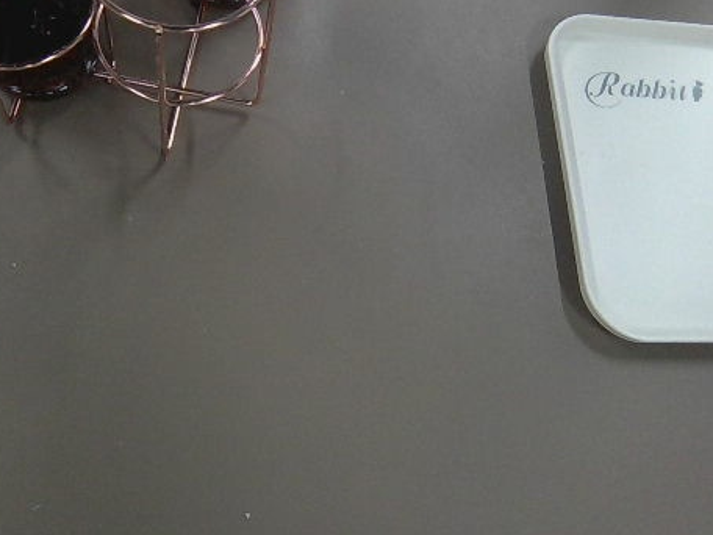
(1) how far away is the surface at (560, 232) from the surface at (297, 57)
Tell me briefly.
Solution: About 19.2cm apart.
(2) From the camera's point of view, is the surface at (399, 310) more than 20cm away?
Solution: yes
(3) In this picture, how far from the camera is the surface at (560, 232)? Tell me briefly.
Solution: 44.6cm from the camera.
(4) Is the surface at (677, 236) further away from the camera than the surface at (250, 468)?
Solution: yes
